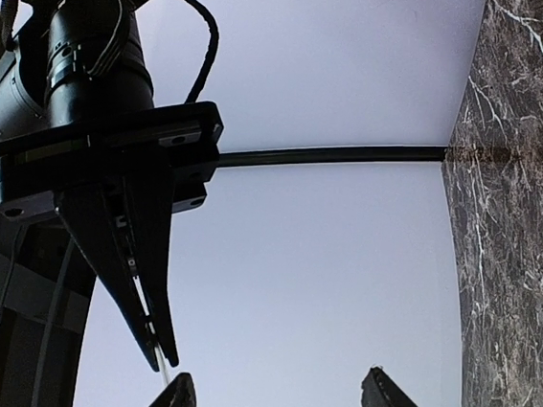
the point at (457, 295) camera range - 62.3 centimeters
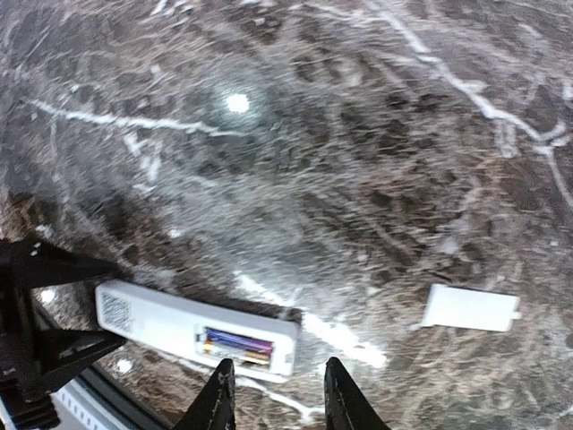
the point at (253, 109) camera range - 17.8 centimeters
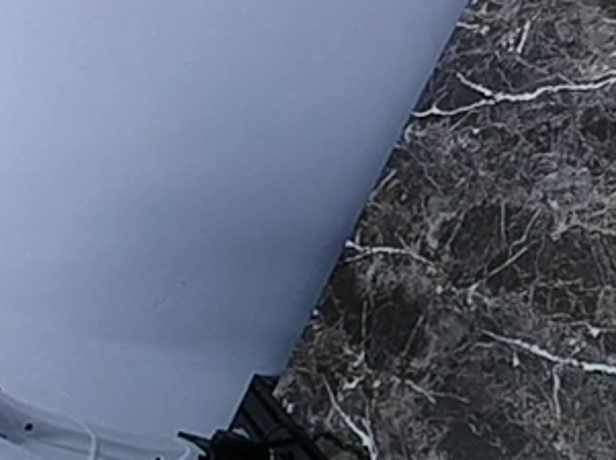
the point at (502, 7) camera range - 70.8 centimeters
